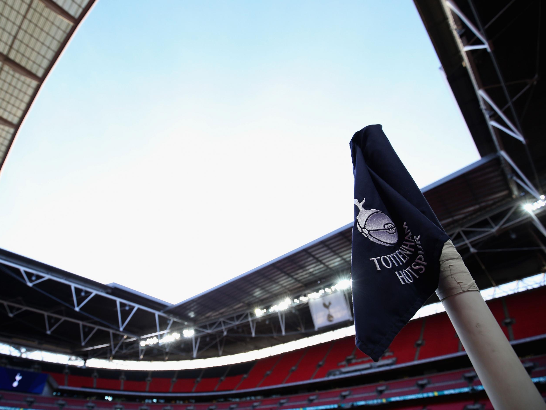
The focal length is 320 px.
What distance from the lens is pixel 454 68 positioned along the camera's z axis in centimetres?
1073

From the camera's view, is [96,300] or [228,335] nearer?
[96,300]

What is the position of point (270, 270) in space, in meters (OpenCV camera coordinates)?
(-0.18, 4.24, 20.48)

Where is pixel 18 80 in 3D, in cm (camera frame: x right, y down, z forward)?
(-703, -345, 877)

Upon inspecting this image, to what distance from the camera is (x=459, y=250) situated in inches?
783

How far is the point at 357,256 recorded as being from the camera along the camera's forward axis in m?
1.66

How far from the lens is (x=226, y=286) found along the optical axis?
21.5 m

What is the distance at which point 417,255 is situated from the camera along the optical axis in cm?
162

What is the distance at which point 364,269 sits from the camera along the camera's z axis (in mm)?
1636

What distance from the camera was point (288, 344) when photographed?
32093 millimetres

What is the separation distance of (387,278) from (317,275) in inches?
809

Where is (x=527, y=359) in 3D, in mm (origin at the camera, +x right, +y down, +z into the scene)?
(14545, 8839, 18128)

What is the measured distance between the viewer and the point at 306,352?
30.3m

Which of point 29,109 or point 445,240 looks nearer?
point 445,240

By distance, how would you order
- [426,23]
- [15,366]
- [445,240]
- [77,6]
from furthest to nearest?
[15,366] > [426,23] > [77,6] > [445,240]

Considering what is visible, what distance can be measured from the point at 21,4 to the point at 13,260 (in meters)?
14.6

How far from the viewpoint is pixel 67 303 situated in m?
21.3

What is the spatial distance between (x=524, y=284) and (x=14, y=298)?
35440 millimetres

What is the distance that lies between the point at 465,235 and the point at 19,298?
28668 millimetres

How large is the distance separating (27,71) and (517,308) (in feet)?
94.4

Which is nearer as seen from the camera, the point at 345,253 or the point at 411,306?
the point at 411,306

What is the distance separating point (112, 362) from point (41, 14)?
111ft

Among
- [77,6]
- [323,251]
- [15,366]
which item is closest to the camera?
[77,6]
